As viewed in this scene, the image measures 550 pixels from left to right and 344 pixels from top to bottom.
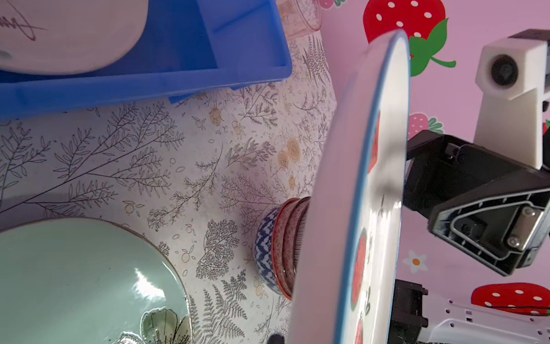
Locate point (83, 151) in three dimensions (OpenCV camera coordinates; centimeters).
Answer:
(-14.8, -1.5, 25.4)

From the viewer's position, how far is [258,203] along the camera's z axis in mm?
417

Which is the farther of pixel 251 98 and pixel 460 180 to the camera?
pixel 251 98

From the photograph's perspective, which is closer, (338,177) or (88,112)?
(338,177)

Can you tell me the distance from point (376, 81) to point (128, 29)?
0.256 m

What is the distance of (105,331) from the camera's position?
245mm

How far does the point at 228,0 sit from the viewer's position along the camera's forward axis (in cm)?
35.9

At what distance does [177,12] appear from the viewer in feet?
1.134

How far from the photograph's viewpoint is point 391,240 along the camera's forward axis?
226mm

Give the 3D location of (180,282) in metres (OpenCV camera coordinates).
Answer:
(-0.082, 0.092, 0.280)

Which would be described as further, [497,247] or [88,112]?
[88,112]

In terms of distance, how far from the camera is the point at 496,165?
0.205 m

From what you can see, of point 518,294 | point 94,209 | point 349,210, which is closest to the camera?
point 349,210

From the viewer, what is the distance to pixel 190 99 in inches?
13.72

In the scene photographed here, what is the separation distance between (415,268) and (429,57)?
49.4cm

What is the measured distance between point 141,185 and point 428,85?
61.6 centimetres

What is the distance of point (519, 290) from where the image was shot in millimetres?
655

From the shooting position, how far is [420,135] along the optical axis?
0.246 m

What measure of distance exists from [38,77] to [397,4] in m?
0.660

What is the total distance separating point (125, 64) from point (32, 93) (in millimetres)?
152

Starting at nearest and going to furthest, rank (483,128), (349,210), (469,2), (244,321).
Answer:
(349,210)
(483,128)
(244,321)
(469,2)

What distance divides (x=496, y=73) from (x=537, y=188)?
0.256ft

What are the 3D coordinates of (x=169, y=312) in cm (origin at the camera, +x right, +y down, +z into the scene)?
(-9.1, 11.5, 27.7)
